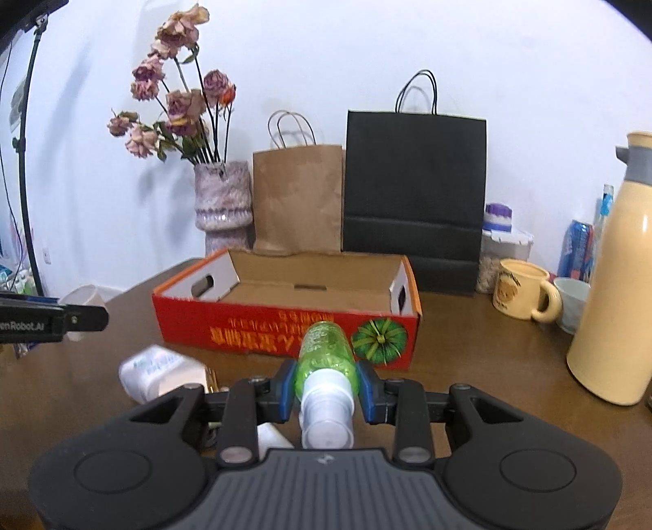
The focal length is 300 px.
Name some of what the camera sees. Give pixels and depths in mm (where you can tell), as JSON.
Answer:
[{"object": "open red cardboard box", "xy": [261, 326], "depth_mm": 331}, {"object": "yellow mug", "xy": [523, 296], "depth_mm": 420}, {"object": "cream flask", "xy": [615, 294]}, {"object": "brown table", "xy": [488, 367], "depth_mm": 322}, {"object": "green bottle", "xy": [324, 352], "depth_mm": 134}]

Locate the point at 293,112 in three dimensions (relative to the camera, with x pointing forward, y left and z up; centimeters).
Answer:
(59.1, 7.7, 41.0)

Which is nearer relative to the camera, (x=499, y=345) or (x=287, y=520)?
(x=287, y=520)

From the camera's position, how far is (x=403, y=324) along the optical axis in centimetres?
30.1

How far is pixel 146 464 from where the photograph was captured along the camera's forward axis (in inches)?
1.81

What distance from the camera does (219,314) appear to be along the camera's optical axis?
0.334 metres

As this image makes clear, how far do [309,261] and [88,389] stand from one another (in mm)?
408

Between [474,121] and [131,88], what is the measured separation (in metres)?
0.720

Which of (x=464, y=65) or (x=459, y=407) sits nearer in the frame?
(x=459, y=407)

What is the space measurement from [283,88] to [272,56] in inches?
3.94

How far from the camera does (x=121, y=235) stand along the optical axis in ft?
2.826

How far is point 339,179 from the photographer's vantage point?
1.895 ft

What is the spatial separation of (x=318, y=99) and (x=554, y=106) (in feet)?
1.773

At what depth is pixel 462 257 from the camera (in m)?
0.506

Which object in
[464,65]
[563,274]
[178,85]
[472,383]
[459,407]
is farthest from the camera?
[178,85]

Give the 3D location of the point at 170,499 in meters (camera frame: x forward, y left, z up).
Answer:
(0.039, 0.027, -0.036)

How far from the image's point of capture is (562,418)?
225mm

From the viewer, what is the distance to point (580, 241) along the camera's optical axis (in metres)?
0.474
